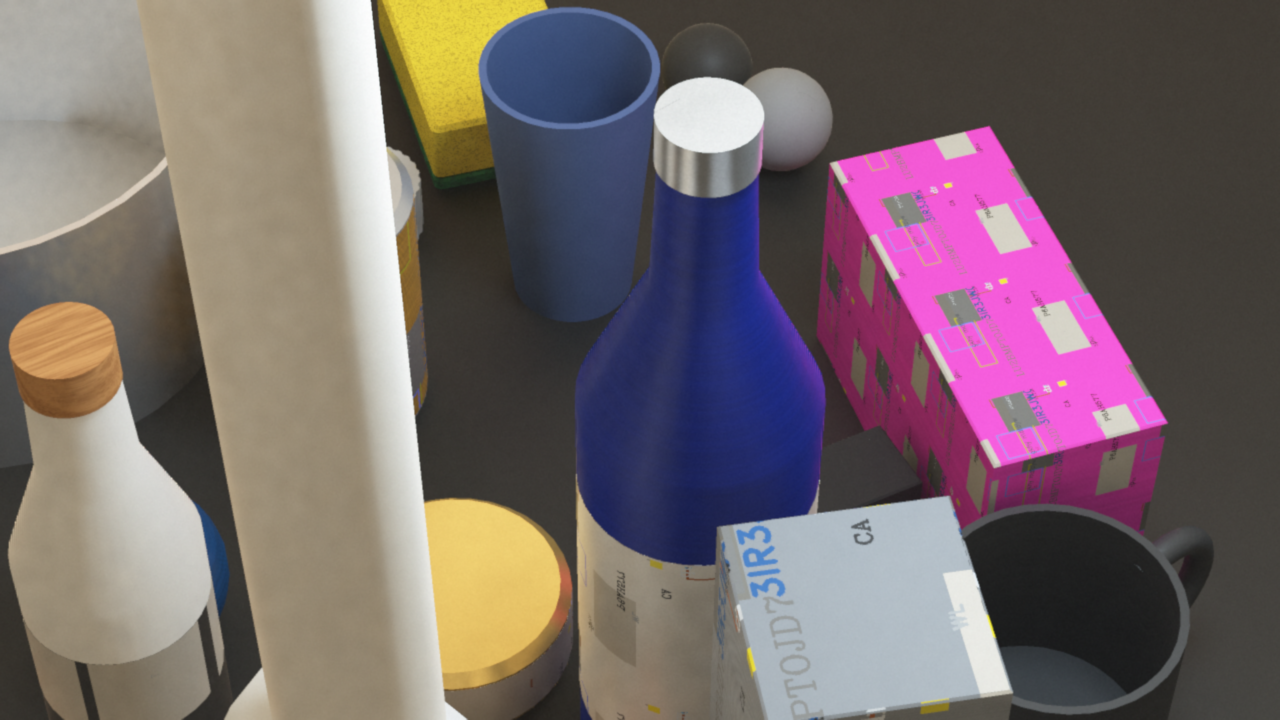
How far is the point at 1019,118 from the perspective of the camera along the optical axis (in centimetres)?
121.1

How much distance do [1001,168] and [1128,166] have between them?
0.517 feet

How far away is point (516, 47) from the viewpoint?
1.082 metres

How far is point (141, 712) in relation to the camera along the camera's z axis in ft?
2.938

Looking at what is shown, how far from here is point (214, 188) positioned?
0.607 metres

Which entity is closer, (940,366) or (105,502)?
(105,502)

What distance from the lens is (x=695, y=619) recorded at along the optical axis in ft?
2.879

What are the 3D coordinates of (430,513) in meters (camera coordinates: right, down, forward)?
(-0.075, 0.055, 1.018)

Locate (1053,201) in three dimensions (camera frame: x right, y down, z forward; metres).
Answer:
(0.172, -0.066, 1.177)

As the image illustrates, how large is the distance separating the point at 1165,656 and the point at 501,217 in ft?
1.162

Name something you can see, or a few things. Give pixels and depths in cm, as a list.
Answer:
- ball (791,117): 115.7 cm
- box (979,337): 99.4 cm

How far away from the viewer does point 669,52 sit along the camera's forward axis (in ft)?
3.912

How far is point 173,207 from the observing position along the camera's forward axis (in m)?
1.040

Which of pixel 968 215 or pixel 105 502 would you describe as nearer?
pixel 105 502

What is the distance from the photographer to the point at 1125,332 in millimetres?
1127

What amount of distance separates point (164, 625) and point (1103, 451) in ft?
1.064

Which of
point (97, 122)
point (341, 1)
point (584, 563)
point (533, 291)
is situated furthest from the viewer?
point (97, 122)

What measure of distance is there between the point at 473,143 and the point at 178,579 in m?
0.345
